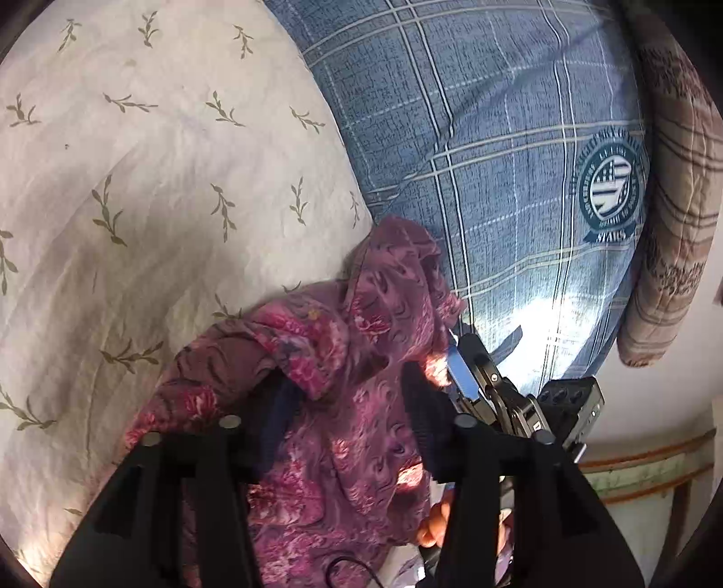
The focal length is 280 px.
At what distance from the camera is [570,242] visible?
0.806ft

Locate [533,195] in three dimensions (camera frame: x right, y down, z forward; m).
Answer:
(0.181, -0.102, 0.218)

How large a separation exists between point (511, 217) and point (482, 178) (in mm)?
55

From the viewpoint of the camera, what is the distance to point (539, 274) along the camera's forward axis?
0.277 metres

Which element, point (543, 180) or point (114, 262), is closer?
point (114, 262)

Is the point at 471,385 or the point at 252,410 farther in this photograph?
the point at 471,385

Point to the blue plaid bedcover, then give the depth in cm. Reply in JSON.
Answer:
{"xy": [497, 158], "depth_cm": 19.6}

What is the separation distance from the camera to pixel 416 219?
23.3 cm

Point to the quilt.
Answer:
(672, 203)

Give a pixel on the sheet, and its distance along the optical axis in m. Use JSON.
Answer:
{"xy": [158, 181], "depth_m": 0.085}

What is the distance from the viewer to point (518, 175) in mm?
206

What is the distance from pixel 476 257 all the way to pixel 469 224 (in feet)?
0.123

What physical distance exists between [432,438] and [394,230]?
158 mm

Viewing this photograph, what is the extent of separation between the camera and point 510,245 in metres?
0.252

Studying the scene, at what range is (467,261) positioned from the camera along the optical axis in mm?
257

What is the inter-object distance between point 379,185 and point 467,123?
0.305 feet

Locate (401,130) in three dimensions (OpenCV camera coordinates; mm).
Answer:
(39, -130, 185)

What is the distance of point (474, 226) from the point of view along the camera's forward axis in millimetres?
237

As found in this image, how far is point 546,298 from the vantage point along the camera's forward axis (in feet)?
0.976

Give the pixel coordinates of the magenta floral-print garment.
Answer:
[343,362]

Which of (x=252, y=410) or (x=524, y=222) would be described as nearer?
(x=252, y=410)
